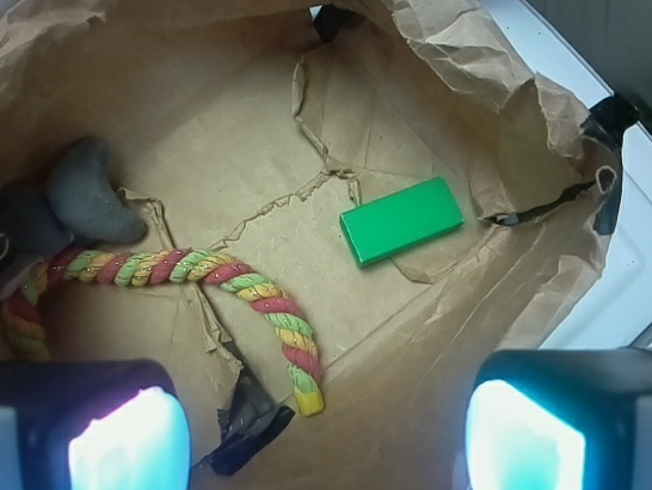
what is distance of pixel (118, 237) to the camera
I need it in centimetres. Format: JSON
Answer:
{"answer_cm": 20.7}
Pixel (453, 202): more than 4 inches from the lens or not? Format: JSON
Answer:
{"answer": true}
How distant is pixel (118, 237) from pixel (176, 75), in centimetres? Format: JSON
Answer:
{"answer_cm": 9.6}
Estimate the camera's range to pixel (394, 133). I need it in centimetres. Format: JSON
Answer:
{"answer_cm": 23.7}
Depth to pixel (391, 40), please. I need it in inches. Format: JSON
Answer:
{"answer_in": 8.6}
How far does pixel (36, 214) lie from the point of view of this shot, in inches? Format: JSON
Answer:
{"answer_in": 7.2}
